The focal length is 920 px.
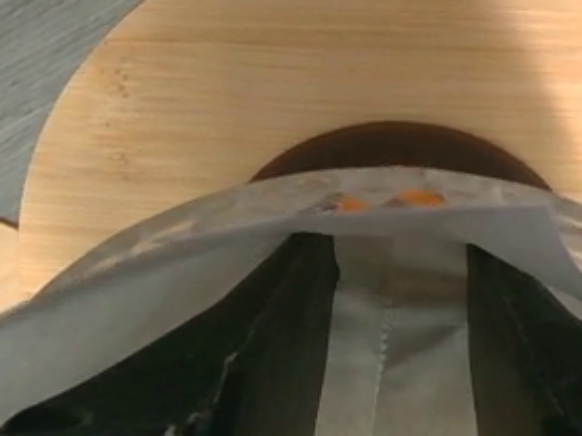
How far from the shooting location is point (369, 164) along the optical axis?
138 millimetres

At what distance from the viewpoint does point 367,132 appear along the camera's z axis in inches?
5.34

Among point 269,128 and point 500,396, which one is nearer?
point 500,396

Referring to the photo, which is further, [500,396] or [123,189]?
[123,189]

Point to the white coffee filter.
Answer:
(81, 286)

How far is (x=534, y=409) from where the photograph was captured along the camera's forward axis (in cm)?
7.8

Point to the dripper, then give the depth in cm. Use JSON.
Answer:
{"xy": [398, 297], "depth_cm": 13.7}

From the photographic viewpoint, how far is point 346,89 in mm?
133

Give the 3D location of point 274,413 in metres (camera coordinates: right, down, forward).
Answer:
(-0.001, 0.020, 0.095)

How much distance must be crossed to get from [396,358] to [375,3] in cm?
5.2

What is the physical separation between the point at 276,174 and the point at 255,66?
18 millimetres

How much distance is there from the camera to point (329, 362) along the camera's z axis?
0.136 meters

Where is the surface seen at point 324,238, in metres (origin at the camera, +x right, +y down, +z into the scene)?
(0.006, 0.003, 0.139)

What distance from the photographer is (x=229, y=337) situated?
0.323 feet

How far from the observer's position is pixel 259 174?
0.141 meters

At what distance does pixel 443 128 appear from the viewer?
5.29 inches

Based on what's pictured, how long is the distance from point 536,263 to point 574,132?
21 mm

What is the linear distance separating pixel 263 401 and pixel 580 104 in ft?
0.230
